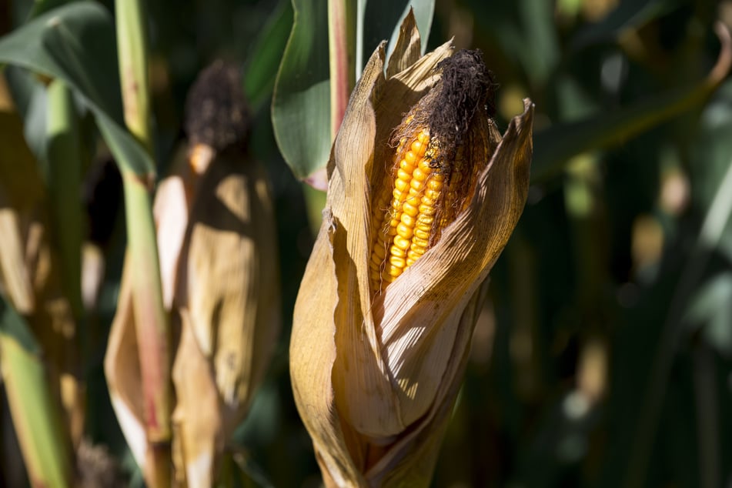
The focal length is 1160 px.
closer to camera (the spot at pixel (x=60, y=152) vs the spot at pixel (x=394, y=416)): the spot at pixel (x=394, y=416)
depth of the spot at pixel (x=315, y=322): 18 inches
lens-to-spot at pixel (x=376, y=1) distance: 20 inches
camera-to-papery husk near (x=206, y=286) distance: 22 inches
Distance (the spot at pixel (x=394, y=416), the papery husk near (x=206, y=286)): 5 inches
